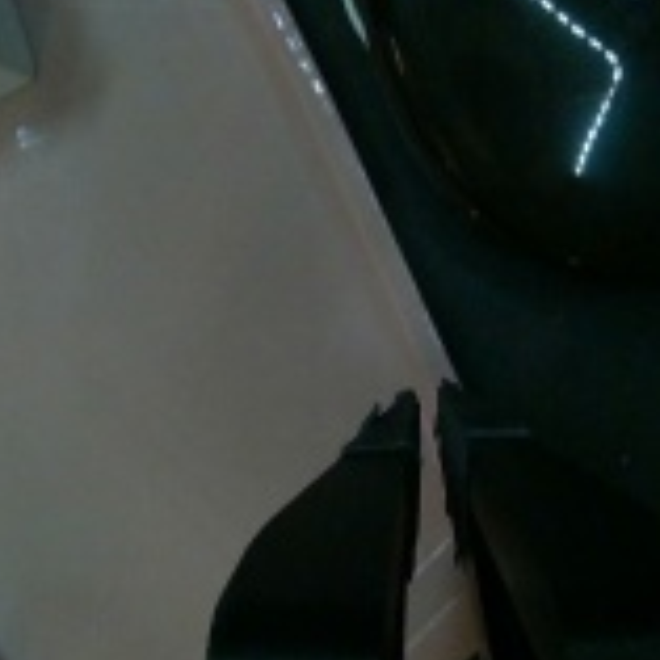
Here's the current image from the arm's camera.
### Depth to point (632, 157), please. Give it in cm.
about 12.5 cm

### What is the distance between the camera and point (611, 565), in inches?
about 2.9 in

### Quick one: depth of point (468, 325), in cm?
about 15.5 cm

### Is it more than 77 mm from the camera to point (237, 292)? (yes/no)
yes

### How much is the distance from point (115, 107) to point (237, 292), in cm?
about 4.3 cm

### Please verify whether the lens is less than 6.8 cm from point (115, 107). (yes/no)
no

